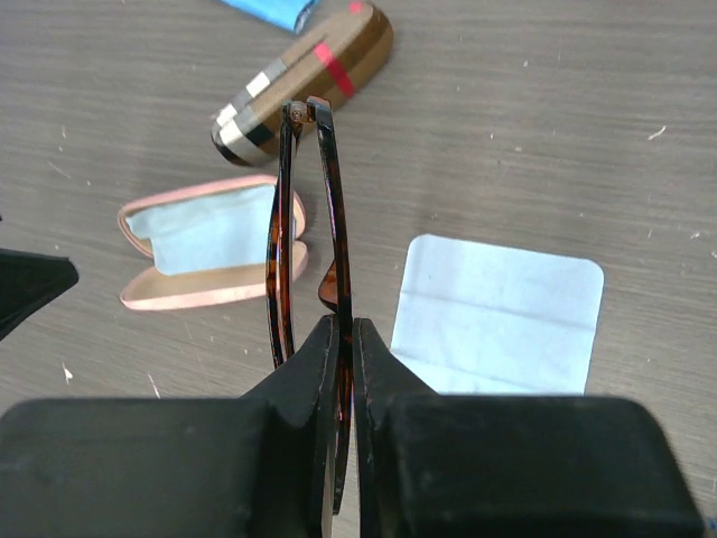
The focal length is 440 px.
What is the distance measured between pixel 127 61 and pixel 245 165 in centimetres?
19.7

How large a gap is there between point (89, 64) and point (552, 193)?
460 millimetres

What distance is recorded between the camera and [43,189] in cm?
45.1

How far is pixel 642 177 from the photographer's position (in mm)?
293

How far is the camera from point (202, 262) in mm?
374

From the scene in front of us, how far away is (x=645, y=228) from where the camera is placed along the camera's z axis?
29.1 cm

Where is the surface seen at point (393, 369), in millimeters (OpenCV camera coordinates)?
(9, 21, 96)

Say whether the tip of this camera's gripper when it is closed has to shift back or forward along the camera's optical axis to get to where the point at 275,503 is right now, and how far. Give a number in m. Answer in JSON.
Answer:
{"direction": "back", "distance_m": 0.099}

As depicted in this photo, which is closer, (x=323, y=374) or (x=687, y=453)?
(x=323, y=374)

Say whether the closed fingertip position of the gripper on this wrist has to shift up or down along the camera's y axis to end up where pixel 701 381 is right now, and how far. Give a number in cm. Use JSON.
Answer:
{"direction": "down", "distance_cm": 5.0}

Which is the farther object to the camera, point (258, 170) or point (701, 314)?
point (258, 170)

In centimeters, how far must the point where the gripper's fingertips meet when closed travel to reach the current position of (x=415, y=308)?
18.9

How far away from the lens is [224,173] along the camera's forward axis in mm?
389

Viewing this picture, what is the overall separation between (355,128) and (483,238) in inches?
5.31

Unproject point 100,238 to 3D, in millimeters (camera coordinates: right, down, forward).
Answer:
(-245, -35, 424)

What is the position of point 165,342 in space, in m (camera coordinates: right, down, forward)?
(-0.168, 0.061, 0.394)

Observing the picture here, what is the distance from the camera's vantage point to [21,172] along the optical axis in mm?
462

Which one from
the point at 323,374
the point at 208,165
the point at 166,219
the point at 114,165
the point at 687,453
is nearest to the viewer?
the point at 323,374

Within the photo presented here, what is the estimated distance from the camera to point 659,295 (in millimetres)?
286

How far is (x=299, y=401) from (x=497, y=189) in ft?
0.924

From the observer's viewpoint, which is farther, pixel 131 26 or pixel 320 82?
pixel 131 26

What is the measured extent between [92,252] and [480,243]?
36.2cm

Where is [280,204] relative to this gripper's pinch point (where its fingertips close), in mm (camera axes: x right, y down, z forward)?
(-19, -38, -20)

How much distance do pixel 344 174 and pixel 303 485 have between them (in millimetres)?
317

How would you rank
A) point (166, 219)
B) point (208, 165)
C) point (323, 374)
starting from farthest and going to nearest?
point (208, 165), point (166, 219), point (323, 374)

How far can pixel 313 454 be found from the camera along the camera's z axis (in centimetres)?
6.3

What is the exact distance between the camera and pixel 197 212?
35.8 centimetres
